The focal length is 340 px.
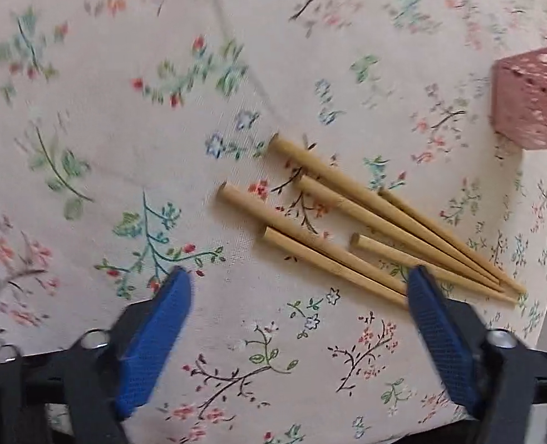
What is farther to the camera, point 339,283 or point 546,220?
point 546,220

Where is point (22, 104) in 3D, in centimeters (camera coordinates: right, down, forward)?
(-11.2, -4.7, 11.4)

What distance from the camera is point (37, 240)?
124 mm

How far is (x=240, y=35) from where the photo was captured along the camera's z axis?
14.9 centimetres

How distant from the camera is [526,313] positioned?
0.301 meters

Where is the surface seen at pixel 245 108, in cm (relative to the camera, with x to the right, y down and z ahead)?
(-1.4, -5.3, 15.5)

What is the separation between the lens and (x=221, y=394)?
0.547 feet

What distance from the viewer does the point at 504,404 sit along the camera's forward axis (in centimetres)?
4.8

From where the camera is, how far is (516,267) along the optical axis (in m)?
0.275

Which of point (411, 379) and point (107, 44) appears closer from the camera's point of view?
point (107, 44)

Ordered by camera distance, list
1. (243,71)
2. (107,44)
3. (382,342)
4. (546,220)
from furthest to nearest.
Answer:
(546,220) → (382,342) → (243,71) → (107,44)

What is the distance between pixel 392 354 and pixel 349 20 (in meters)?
0.218

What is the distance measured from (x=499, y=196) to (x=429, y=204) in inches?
3.89

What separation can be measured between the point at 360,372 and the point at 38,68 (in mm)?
245

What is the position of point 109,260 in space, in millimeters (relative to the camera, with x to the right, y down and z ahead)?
(-72, 18, 139)

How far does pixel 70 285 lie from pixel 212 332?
0.071 metres

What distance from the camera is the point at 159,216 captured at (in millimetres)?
146

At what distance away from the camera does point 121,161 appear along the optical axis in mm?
136

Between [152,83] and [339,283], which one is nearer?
[152,83]

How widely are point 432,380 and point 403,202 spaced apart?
15.8 cm

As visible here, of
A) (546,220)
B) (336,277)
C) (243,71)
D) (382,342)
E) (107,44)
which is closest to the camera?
(107,44)

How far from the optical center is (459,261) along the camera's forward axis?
0.747ft

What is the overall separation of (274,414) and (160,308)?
0.439 ft
